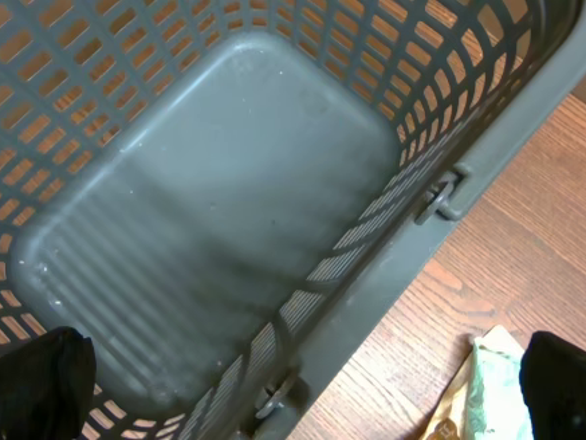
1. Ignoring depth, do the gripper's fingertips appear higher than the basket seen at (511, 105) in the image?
No.
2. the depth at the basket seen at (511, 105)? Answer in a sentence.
As far as I can tell, the basket seen at (511, 105) is 15.8 centimeters from the camera.
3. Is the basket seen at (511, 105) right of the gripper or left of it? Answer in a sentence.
To center on the basket seen at (511, 105), the arm must translate right.
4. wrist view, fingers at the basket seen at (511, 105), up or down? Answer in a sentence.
In the wrist camera frame, the gripper points at the basket seen at (511, 105) by going up.
